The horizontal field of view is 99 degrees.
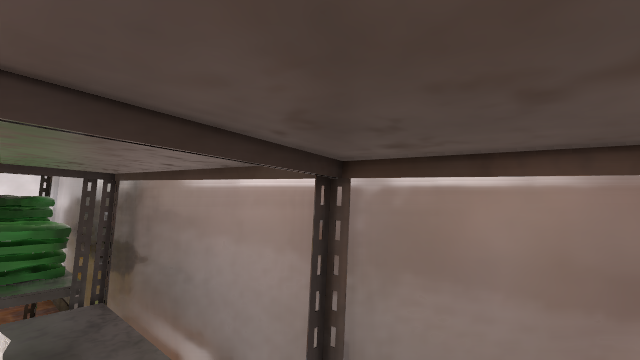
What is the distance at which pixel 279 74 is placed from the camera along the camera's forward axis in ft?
0.432

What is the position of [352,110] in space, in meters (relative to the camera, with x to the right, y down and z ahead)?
(0.021, -0.045, 0.178)

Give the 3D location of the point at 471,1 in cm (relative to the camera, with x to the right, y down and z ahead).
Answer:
(4.3, -5.1, 7.9)

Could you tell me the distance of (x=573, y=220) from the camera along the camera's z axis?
0.302 meters

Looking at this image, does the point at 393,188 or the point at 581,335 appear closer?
the point at 581,335

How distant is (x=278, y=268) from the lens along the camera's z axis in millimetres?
562

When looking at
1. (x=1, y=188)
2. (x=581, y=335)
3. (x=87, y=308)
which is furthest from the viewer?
(x=1, y=188)

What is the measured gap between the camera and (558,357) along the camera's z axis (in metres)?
0.299

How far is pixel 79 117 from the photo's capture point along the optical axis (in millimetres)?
167

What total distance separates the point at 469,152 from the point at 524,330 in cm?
21.9

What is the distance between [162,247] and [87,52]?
0.893 meters

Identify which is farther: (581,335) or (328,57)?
(581,335)

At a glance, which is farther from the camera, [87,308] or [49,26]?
[87,308]

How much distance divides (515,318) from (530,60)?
1.100 ft

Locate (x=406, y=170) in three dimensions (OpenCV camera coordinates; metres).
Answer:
(0.108, -0.012, 0.344)

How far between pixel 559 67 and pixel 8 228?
4.428ft

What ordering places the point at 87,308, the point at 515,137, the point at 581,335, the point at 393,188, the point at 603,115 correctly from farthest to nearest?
the point at 87,308, the point at 393,188, the point at 581,335, the point at 515,137, the point at 603,115

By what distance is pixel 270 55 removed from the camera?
0.376ft

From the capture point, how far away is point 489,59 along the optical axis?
0.358ft

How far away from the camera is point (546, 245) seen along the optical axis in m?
0.313

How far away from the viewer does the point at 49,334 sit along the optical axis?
728mm

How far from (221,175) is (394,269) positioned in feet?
1.280

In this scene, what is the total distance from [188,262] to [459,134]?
0.777m
